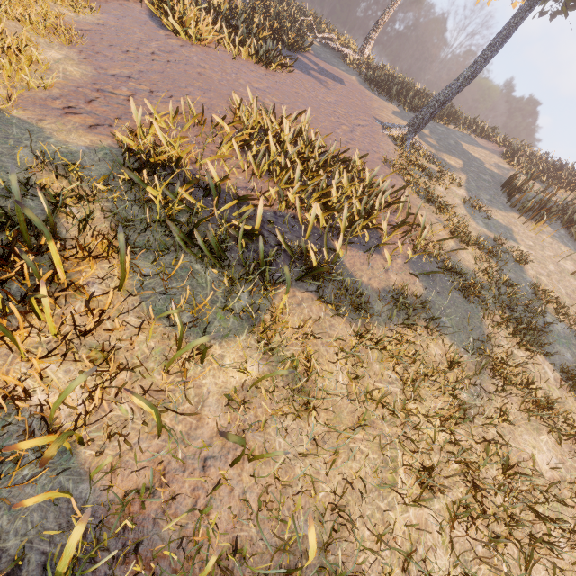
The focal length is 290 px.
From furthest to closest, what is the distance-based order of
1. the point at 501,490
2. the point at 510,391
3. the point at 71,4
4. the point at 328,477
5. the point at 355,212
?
1. the point at 71,4
2. the point at 355,212
3. the point at 510,391
4. the point at 501,490
5. the point at 328,477

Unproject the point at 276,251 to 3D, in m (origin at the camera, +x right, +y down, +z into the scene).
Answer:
(-0.20, -0.64, 5.08)

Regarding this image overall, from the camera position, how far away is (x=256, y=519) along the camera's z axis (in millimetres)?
2818

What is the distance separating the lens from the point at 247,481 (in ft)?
9.82

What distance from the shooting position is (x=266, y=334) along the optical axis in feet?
13.5

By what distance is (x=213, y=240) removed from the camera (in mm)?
4270

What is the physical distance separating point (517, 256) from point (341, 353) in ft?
30.3

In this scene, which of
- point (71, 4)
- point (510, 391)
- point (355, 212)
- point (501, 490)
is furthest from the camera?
point (71, 4)

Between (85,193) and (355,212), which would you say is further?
(355,212)

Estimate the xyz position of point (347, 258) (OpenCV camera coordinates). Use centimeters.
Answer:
(132, -65, 637)

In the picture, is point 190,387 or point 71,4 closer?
point 190,387

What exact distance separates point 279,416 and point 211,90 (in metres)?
9.71

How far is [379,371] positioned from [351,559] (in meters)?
2.40

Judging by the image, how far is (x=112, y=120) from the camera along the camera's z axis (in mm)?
6137

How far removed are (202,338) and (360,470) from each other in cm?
241

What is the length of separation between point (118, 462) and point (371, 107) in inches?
798

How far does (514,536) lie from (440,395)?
1.84 meters

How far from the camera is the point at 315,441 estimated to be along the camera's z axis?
3.48 m

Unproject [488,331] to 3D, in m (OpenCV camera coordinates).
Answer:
(4.67, 1.02, 6.71)

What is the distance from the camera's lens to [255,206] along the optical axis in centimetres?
556

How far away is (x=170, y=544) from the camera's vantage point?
2.47 metres

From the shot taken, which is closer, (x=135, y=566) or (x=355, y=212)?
(x=135, y=566)

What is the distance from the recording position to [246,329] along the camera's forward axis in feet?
12.8
